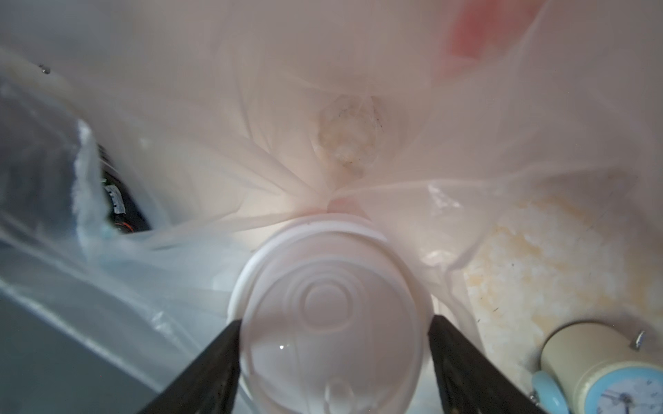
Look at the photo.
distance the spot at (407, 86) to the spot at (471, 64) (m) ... 0.07
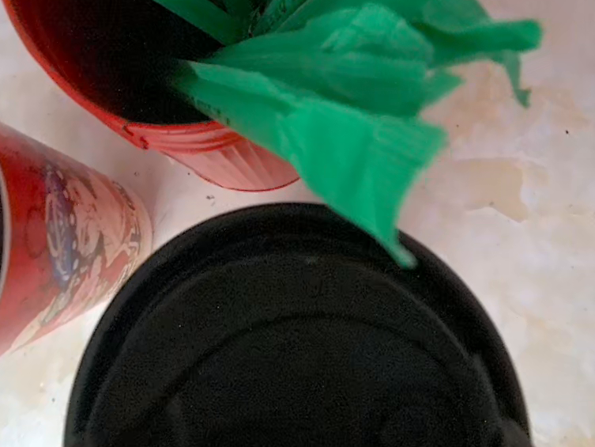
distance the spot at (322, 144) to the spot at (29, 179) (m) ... 0.09
